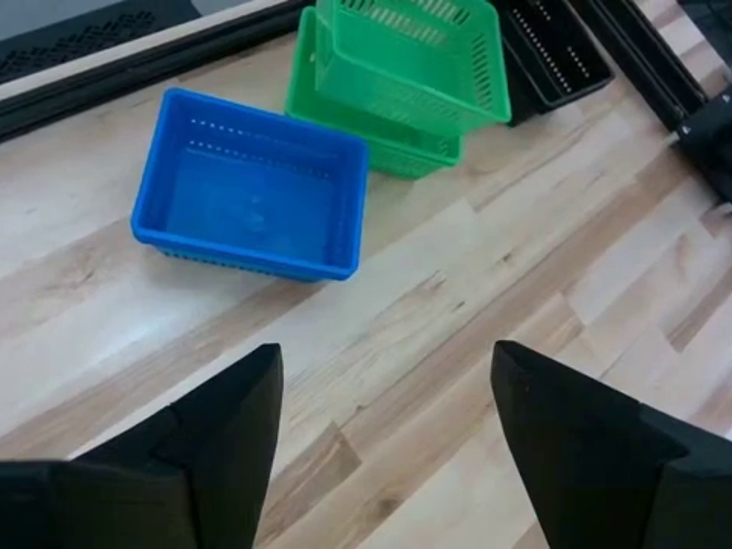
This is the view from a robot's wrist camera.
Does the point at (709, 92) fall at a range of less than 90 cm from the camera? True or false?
True
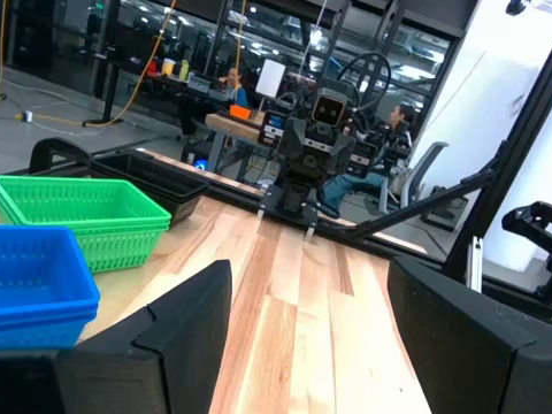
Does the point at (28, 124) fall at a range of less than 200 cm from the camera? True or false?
False
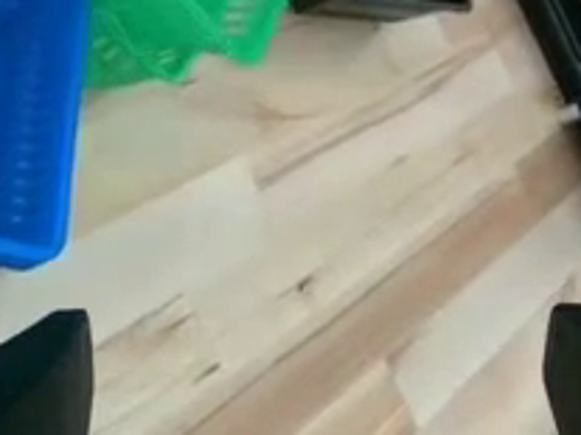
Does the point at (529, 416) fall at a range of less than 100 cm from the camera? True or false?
True
